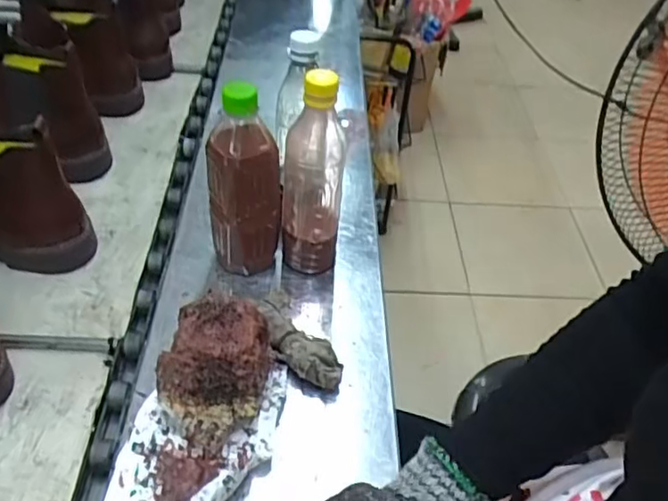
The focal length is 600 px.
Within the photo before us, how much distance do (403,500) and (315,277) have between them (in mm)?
314

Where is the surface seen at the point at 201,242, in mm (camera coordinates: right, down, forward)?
(-146, -8, 657)

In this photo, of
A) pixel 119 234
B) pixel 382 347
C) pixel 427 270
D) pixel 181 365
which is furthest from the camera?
pixel 427 270

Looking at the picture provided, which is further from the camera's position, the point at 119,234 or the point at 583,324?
the point at 119,234

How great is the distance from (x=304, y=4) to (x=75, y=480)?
1041 millimetres

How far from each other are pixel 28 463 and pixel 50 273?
0.23 meters

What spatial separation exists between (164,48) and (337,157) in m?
0.51

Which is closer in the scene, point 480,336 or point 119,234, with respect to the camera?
point 119,234

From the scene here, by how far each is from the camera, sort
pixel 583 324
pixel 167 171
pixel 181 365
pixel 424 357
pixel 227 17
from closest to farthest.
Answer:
pixel 583 324
pixel 181 365
pixel 167 171
pixel 227 17
pixel 424 357

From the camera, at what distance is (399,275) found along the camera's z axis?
1664mm

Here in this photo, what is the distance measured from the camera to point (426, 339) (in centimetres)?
154.1

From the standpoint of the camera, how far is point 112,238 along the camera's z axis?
27.34 inches

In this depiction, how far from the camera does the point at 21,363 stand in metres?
0.57

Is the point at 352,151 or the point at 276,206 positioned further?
the point at 352,151

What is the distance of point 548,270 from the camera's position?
5.495 feet

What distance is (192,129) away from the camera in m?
0.89

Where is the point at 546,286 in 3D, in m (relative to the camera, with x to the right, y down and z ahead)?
(0.583, 0.099, 1.639)

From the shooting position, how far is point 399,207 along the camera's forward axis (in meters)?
1.76

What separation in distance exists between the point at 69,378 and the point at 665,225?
76.1cm

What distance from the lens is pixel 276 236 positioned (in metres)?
0.61

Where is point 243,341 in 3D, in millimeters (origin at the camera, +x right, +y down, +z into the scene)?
(-69, 70, 458)

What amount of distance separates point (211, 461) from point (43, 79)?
487 millimetres

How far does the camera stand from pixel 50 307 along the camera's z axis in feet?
2.04
